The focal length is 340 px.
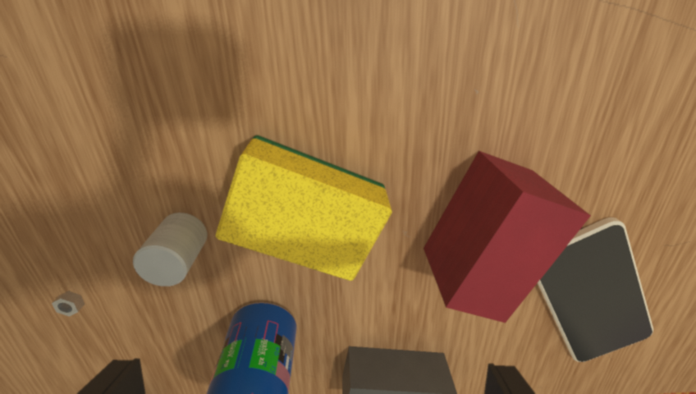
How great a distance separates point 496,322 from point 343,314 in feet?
0.433

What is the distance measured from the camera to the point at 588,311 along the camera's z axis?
28.0 centimetres

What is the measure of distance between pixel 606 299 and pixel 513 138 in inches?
6.56

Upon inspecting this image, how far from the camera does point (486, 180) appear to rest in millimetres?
202

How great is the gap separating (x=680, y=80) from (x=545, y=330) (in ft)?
0.694

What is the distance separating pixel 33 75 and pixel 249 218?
0.471 feet

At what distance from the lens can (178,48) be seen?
186 millimetres

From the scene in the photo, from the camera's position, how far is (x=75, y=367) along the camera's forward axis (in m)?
0.303

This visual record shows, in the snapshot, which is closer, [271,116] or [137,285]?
[271,116]

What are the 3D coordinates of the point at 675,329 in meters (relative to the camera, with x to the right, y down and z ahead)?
(0.292, 0.118, 0.306)

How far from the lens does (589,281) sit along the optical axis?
26.4 centimetres

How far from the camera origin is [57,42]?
18.3cm

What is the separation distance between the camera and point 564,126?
215 millimetres

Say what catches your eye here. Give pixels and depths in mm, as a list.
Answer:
- nut (68, 303): 257 mm
- sponge (303, 209): 195 mm
- cylinder (171, 249): 201 mm
- phone (597, 292): 270 mm
- block (499, 237): 180 mm

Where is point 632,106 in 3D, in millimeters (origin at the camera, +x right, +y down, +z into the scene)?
(174, -56, 210)

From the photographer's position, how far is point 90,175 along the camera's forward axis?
21.9 cm

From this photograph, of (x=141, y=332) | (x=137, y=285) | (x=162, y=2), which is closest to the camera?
(x=162, y=2)

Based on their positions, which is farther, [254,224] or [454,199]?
[454,199]
